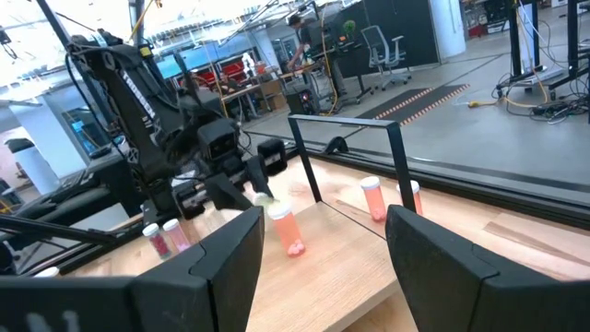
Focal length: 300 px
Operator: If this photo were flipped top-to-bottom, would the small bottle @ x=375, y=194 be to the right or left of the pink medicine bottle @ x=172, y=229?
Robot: right
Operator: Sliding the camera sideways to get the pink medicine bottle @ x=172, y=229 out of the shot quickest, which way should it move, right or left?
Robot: right
